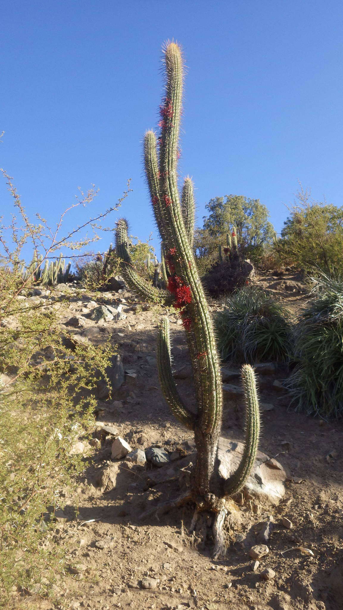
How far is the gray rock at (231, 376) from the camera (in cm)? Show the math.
Edges: (221, 375), (240, 375)
Actual size ≈ 30.1 cm
Apparent size = 240 - 221 = 19 px
Focal length ≈ 410 px
Distance = focal length × actual size / apparent size = 410 × 30.1 / 19 = 649.5 cm
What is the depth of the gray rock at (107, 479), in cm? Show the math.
Edges: (111, 463), (104, 492)
Actual size ≈ 34.2 cm
Apparent size = √((111 - 104)² + (492 - 463)²) = 30 px
Distance = focal length × actual size / apparent size = 410 × 34.2 / 30 = 467.4 cm
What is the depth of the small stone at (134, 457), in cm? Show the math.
Edges: (124, 458), (146, 458)
Actual size ≈ 25.1 cm
Apparent size = 146 - 124 = 22 px
Distance = focal length × actual size / apparent size = 410 × 25.1 / 22 = 467.8 cm
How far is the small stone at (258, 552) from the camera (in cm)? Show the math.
Edges: (248, 552), (269, 552)
Actual size ≈ 17.0 cm
Apparent size = 269 - 248 = 21 px
Distance = focal length × actual size / apparent size = 410 × 17.0 / 21 = 331.9 cm
